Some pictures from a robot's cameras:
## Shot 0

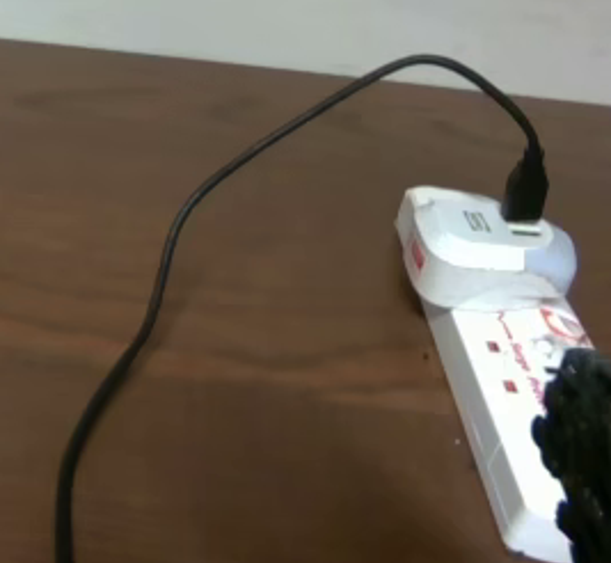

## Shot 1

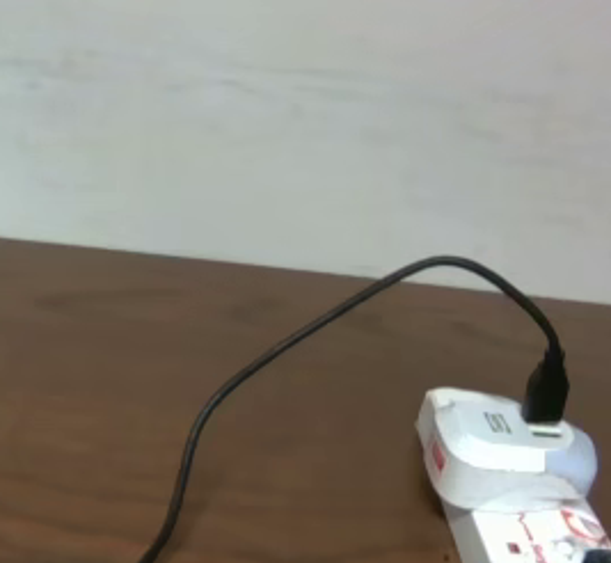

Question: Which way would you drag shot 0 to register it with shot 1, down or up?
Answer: down

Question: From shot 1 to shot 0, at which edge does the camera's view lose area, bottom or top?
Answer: top

